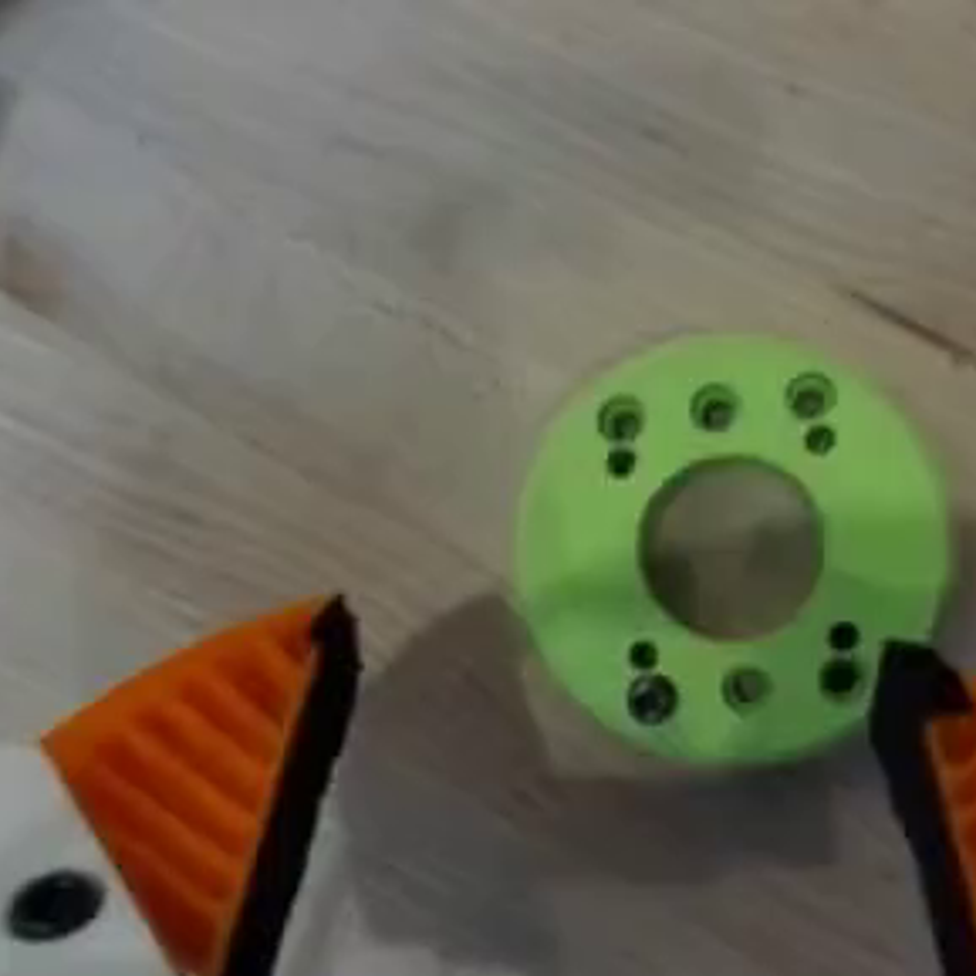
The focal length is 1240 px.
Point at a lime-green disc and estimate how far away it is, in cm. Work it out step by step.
Position in the image: (710, 400)
Opposite edges: (636, 740), (826, 360)
Size in pixels = √((826 - 636)² + (740 - 360)²) = 425 px
True size ≈ 8.5 cm
Depth = focal length · true size / size in pixels = 1240 · 8.5 / 425 = 24.8 cm
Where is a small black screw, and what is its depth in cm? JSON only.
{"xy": [59, 900], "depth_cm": 14.0}
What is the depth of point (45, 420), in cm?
28.7
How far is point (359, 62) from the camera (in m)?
0.28
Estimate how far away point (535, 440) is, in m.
0.27
